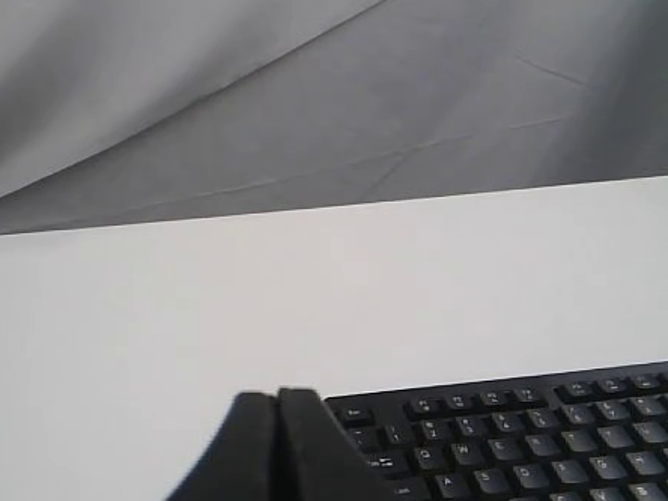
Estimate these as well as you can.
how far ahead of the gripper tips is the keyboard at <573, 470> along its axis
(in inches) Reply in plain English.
Estimated 7.4 inches.
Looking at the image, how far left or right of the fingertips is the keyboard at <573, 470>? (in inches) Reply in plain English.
It's 5.4 inches right.
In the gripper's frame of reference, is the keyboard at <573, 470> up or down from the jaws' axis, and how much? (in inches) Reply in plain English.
The gripper should go 5.2 inches down.
